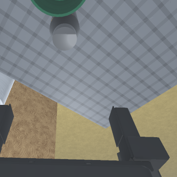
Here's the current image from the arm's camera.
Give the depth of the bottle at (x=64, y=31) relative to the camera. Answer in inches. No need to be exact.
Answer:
7 in
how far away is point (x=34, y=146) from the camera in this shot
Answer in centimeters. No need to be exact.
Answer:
59 cm
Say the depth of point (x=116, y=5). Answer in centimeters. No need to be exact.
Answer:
26 cm
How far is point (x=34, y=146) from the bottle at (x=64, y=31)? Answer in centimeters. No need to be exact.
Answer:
55 cm
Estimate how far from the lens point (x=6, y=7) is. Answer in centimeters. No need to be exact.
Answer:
23 cm
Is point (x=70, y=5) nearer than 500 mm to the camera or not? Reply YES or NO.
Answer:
YES
